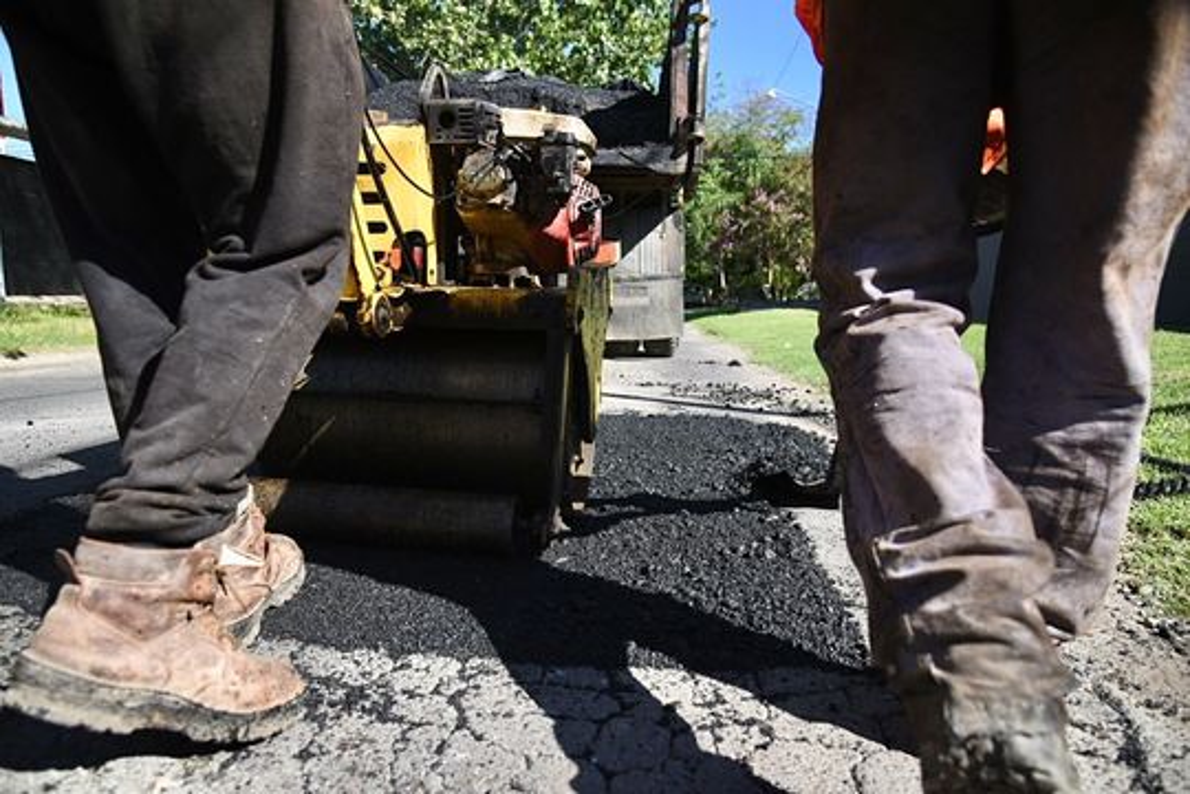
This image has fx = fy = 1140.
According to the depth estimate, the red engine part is 2.50m from the camera.
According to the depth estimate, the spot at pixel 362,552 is 1.96m from the camera.
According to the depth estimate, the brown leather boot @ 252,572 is 1.55m from the camera.
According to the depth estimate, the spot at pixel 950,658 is 1.14m from the camera.
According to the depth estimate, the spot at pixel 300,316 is 1.42m from the camera.
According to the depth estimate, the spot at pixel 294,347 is 1.42m from the camera.
